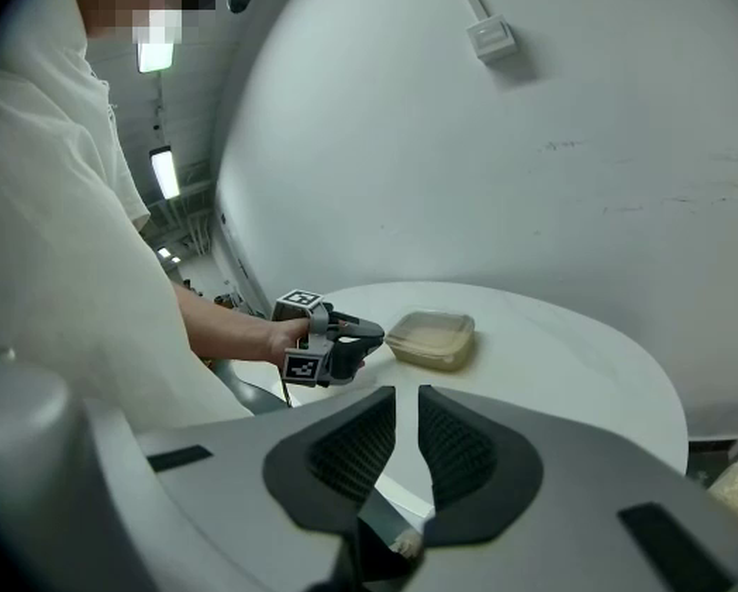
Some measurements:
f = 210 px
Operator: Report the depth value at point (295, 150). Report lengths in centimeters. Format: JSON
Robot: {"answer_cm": 89.0}
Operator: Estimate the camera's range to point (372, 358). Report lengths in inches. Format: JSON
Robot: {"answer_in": 17.4}
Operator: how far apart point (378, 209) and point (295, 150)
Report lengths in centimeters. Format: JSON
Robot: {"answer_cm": 59.2}
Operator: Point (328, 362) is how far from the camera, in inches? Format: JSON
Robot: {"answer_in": 13.2}
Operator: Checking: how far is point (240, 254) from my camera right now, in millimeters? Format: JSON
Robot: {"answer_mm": 2784}
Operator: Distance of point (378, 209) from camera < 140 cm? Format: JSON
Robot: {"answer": true}
